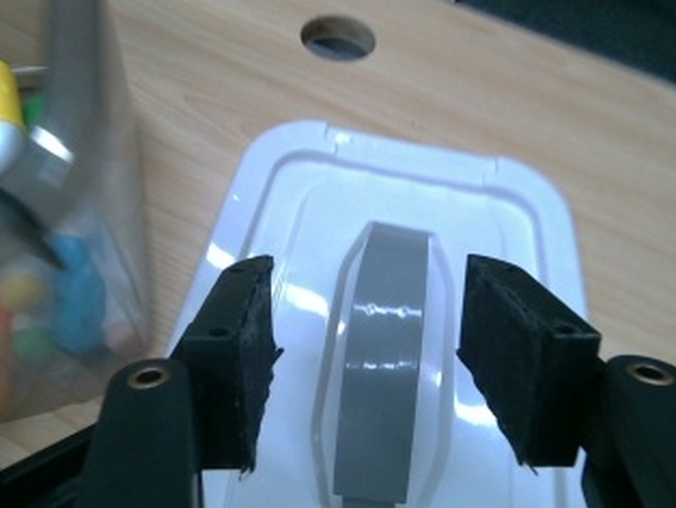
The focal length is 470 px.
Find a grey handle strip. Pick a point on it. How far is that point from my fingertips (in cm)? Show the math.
Where the fingertips would meet: at (365, 286), depth ≈ 11.2 cm
Grey handle strip: at (386, 364), depth ≈ 14.9 cm
Ahead = object depth − fingertip depth = 14.9 − 11.2 = 3.7 cm
Right of the fingertips ≈ 1.0 cm
Down from the fingertips ≈ 2.7 cm
Straight-line distance = √(ahead² + right² + down²) = √(3.7² + 1.0² + 2.7²) = 4.7 cm
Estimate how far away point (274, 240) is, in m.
0.221
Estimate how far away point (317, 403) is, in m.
0.187
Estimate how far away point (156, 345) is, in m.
0.192
